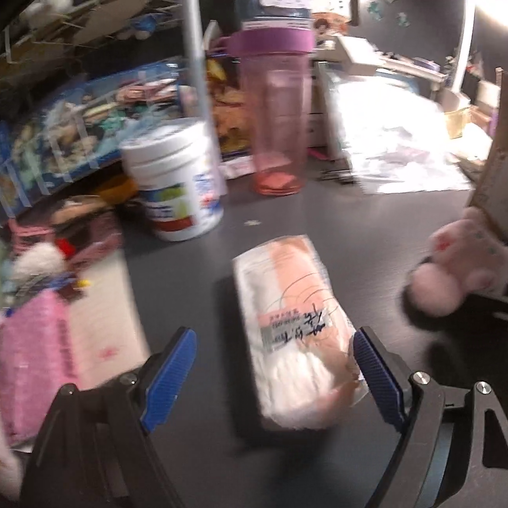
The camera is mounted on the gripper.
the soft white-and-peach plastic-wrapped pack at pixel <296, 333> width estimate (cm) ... 6
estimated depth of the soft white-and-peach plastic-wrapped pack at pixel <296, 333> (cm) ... 11
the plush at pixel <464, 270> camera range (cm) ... 13
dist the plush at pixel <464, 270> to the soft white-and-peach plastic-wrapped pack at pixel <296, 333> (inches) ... 5
